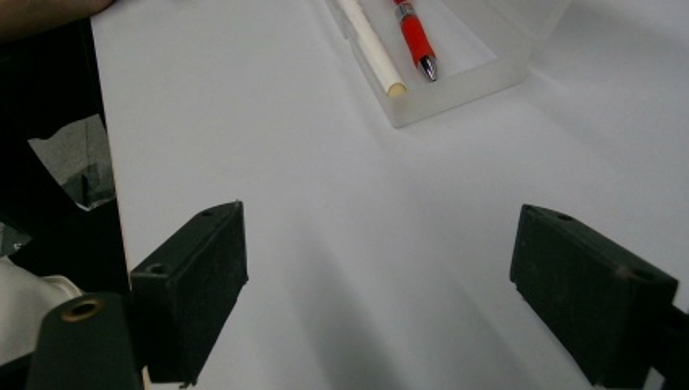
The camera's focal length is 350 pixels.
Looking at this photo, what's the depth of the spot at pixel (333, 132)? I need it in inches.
7.3 in
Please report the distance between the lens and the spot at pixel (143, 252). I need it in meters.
0.171 m
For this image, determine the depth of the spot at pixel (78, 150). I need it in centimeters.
154.6 cm
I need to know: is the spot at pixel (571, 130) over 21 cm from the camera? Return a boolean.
False
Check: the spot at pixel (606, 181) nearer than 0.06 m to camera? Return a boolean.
False
